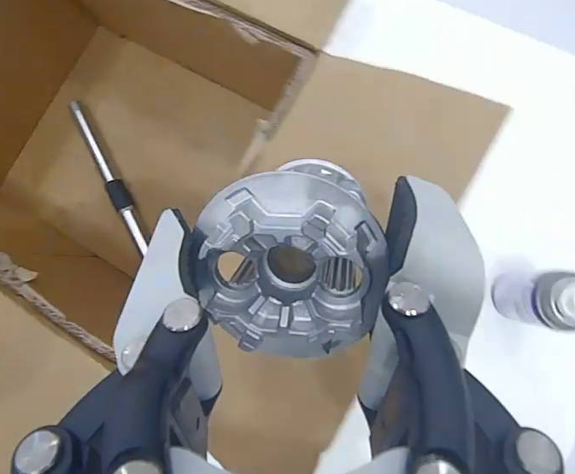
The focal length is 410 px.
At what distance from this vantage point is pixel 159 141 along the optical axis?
1.430ft

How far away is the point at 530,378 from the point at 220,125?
38.0 cm

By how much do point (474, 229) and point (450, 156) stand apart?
18.6 cm

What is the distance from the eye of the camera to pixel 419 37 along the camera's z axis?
0.406m

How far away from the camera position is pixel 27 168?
457 mm

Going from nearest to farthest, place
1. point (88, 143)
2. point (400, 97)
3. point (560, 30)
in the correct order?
point (400, 97) → point (88, 143) → point (560, 30)

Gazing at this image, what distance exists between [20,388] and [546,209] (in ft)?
1.417

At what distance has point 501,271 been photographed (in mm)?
382

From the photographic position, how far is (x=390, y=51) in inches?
16.08

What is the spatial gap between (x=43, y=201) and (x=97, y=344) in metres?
0.261

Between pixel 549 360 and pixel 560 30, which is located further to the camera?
pixel 560 30

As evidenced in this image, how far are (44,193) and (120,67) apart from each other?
16.0 cm

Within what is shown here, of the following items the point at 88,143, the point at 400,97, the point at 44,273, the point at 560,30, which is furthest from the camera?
the point at 560,30

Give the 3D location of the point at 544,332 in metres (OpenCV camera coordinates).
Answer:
(0.228, 0.090, 0.371)

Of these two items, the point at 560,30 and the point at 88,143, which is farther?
the point at 560,30

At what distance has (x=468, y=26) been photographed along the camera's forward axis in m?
0.400

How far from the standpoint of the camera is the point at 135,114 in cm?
44.2

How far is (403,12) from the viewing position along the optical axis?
41.0 cm

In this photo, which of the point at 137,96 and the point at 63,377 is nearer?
the point at 63,377

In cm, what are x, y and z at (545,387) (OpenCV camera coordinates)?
(22.6, 13.6, 36.8)

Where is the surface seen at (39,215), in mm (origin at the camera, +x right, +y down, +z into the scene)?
(-270, -19, 452)

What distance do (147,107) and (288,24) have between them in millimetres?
242

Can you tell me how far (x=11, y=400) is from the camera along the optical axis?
256 millimetres
